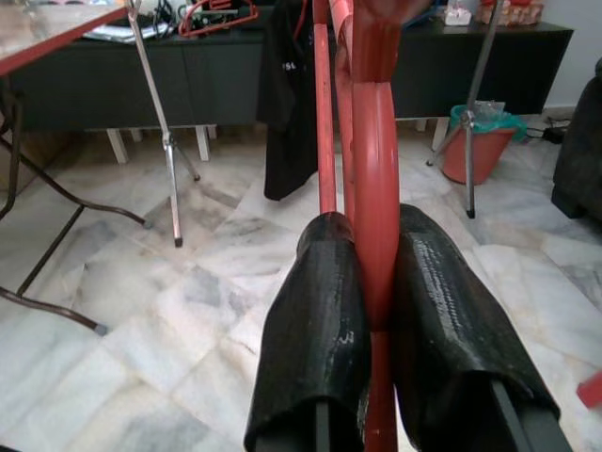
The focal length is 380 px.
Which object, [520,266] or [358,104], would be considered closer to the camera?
[358,104]

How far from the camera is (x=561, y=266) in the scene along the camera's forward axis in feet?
3.838

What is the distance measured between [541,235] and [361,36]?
1.464 meters

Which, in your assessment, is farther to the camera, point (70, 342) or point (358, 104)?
point (70, 342)

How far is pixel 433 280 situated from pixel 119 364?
1.034m

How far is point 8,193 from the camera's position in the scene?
116.0 centimetres

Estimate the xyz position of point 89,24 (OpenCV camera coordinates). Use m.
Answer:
(-0.474, -0.445, 0.848)

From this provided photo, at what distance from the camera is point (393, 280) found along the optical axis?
7.1 centimetres

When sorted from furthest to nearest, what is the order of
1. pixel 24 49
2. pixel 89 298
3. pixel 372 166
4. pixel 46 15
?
pixel 89 298
pixel 46 15
pixel 24 49
pixel 372 166

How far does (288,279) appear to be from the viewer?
7.0 centimetres

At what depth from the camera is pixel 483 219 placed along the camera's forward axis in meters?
1.351

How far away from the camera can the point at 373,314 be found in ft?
0.232

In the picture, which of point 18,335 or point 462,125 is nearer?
point 18,335

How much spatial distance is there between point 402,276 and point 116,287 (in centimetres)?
120.3

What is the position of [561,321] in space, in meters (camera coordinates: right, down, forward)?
(0.701, 0.268, 1.007)

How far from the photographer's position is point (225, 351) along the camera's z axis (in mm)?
947

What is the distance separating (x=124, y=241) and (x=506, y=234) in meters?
1.308

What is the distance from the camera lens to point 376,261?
71 millimetres

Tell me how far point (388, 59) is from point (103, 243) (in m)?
1.389

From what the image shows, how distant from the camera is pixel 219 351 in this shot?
0.947 metres

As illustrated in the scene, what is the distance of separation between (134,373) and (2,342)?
0.379 metres

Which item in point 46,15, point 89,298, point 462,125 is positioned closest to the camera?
point 46,15

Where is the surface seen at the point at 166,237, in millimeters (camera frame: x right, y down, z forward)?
(-457, 56, 1294)
